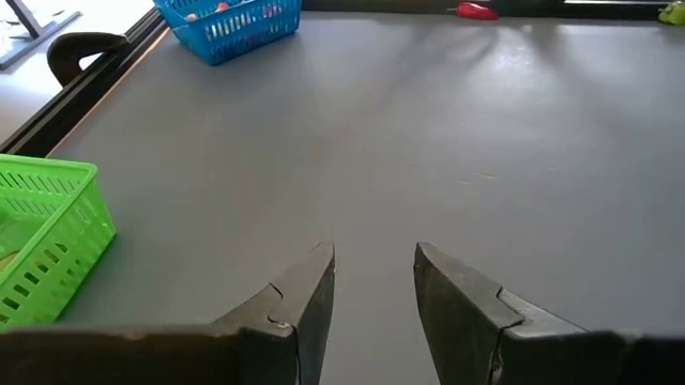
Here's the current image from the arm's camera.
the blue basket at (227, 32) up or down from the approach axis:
Up.
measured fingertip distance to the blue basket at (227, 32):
0.358 metres.
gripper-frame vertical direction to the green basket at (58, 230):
Down.
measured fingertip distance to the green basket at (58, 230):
0.189 metres.
